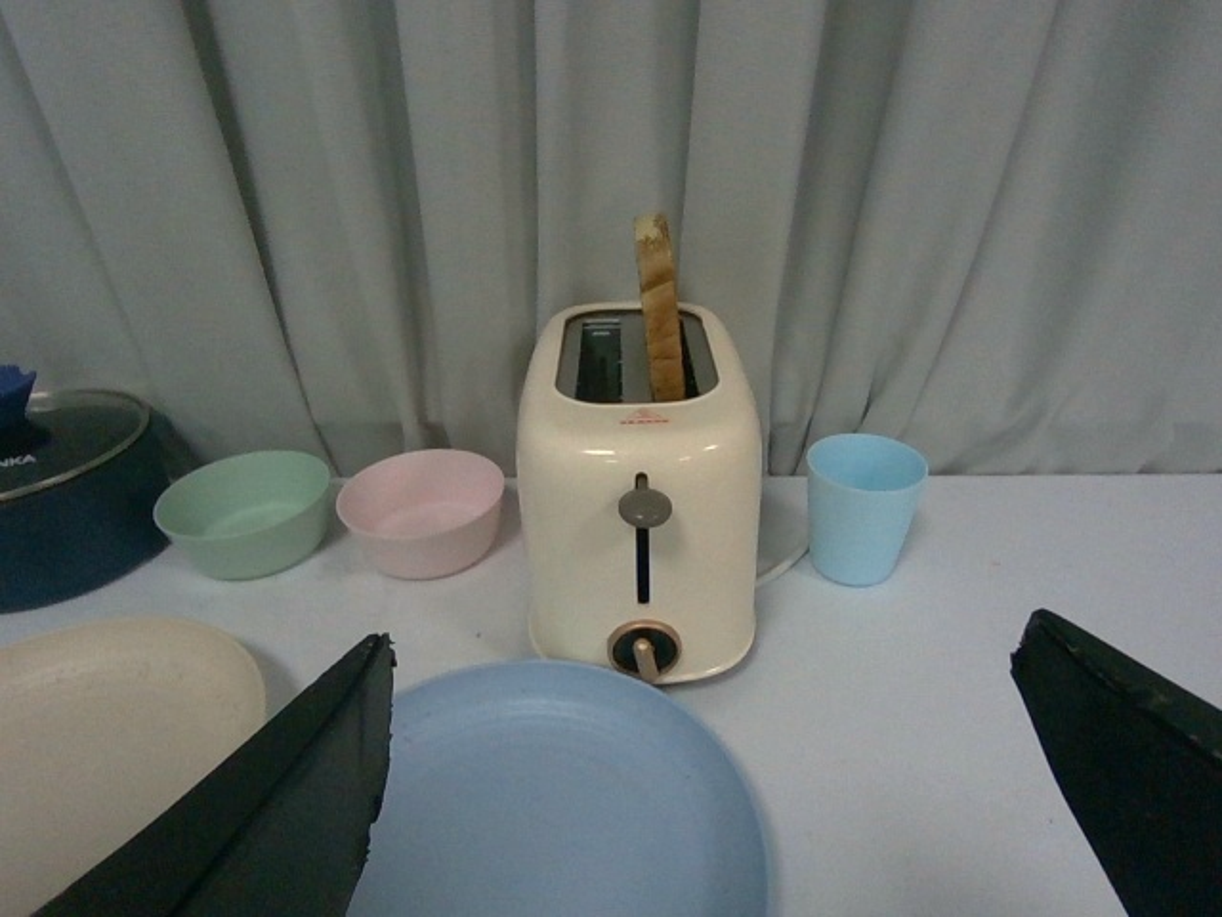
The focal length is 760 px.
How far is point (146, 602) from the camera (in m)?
0.513
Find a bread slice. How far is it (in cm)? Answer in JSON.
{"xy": [655, 262], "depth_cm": 40.1}
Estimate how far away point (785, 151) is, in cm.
45.4
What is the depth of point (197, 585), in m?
0.527
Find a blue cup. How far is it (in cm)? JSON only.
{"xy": [860, 514], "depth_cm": 47.5}
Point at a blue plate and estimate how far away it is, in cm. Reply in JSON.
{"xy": [554, 788], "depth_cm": 37.4}
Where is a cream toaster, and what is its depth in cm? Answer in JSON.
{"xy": [638, 488], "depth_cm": 35.3}
